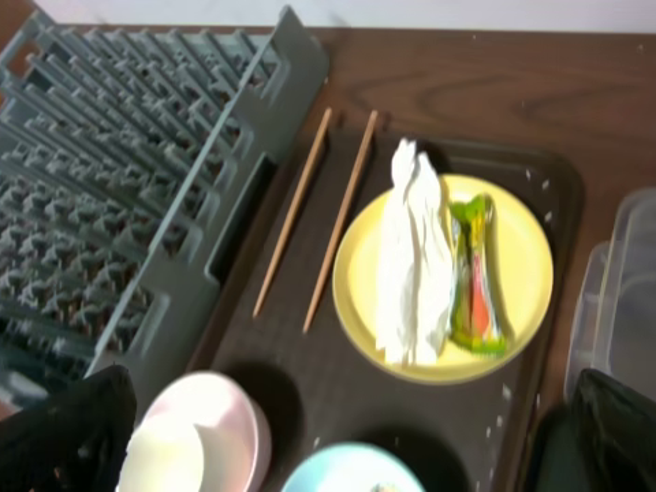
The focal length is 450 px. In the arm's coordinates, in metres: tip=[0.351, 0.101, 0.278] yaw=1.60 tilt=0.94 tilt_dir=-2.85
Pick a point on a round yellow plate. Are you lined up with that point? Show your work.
Round yellow plate: at (520, 272)
Spot straight below the gripper: (475, 450)
Error right in the picture ≈ 0.052 m
Error up in the picture ≈ 0.131 m
Picture right, in the arm's axes = (cos(yaw), sin(yaw)) = (cos(1.60), sin(1.60)) = (-0.029, 1.000)
Picture up, in the arm's axes = (-sin(yaw), cos(yaw)) = (-1.000, -0.029)
Move = error right × picture right + error up × picture up = 0.052 × (-0.029, 1.000) + 0.131 × (-1.000, -0.029) = (-0.133, 0.048) m
New position = tip + move = (0.351, 0.101) + (-0.133, 0.048) = (0.218, 0.149) m
Distance to move = √((-0.133)² + 0.048²) = 0.141 m
Lined up (within 0.02 m)? 0.141 ≥ 0.02, so no
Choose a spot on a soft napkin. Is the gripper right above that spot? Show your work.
Soft napkin: at (413, 305)
Spot straight below the gripper: (475, 450)
Error right in the picture ≈ -0.036 m
Error up in the picture ≈ 0.111 m
Picture right, in the arm's axes = (cos(yaw), sin(yaw)) = (cos(1.60), sin(1.60)) = (-0.029, 1.000)
Picture up, in the arm's axes = (-sin(yaw), cos(yaw)) = (-1.000, -0.029)
Move = error right × picture right + error up × picture up = -0.036 × (-0.029, 1.000) + 0.111 × (-1.000, -0.029) = (-0.110, -0.039) m
New position = tip + move = (0.351, 0.101) + (-0.110, -0.039) = (0.241, 0.062) m
Distance to move = √((-0.110)² + (-0.039)²) = 0.117 m
Lined up (within 0.02 m)? 0.117 ≥ 0.02, so no
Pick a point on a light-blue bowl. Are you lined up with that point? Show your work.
Light-blue bowl: at (353, 466)
Spot straight below the gripper: (475, 450)
Error right in the picture ≈ -0.087 m
Error up in the picture ≈ -0.011 m
Picture right, in the arm's axes = (cos(yaw), sin(yaw)) = (cos(1.60), sin(1.60)) = (-0.029, 1.000)
Picture up, in the arm's axes = (-sin(yaw), cos(yaw)) = (-1.000, -0.029)
Move = error right × picture right + error up × picture up = -0.087 × (-0.029, 1.000) + (-0.011) × (-1.000, -0.029) = (0.014, -0.087) m
New position = tip + move = (0.351, 0.101) + (0.014, -0.087) = (0.365, 0.014) m
Distance to move = √(0.014² + (-0.087)²) = 0.088 m
Lined up (within 0.02 m)? 0.088 ≥ 0.02, so no
